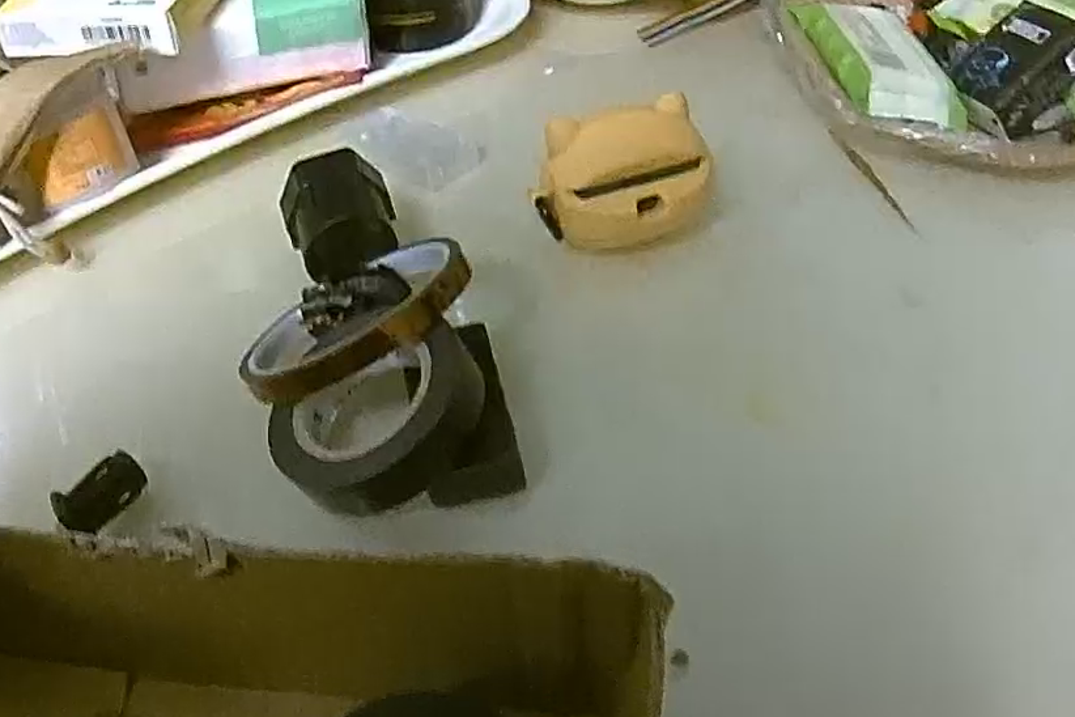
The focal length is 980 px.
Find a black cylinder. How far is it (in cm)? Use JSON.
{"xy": [341, 211], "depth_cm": 36.5}
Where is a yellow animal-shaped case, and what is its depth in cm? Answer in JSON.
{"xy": [629, 178], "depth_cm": 36.0}
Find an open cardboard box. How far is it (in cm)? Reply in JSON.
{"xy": [250, 597], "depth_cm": 24.0}
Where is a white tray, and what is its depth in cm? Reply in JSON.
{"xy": [498, 15], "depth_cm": 50.6}
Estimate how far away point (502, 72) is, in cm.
48.9
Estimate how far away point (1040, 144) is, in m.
0.39
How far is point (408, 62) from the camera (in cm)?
49.1
